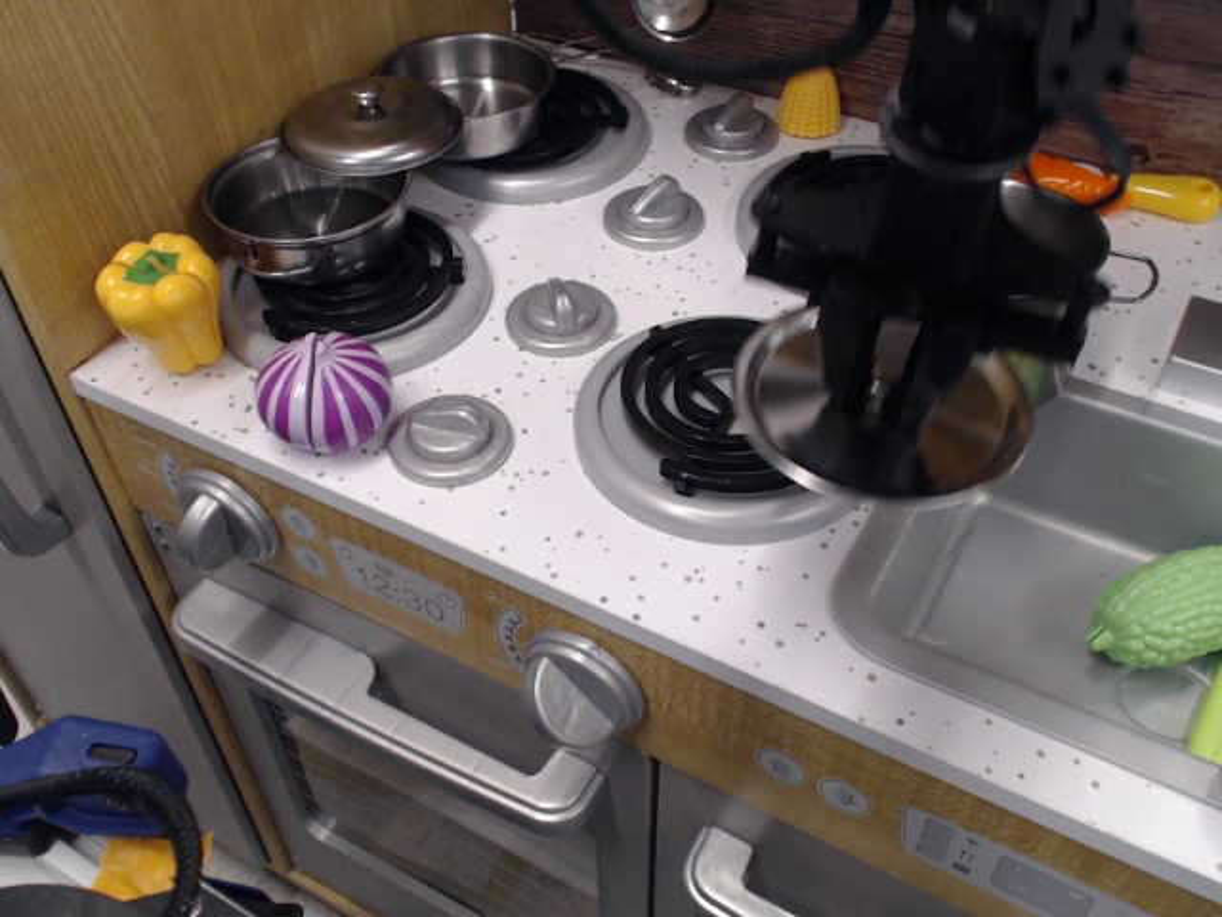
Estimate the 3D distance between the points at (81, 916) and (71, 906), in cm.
0.4
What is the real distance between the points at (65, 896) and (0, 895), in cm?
1.5
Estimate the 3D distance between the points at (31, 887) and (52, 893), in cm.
0.5
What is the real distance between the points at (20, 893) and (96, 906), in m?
0.019
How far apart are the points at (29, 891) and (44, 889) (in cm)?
0.3
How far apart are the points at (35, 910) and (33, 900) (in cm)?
0.2
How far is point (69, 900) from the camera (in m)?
0.258
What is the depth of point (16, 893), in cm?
25.9
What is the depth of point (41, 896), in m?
0.259
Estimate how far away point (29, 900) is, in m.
0.258
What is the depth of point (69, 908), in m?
0.257
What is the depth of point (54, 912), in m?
0.256
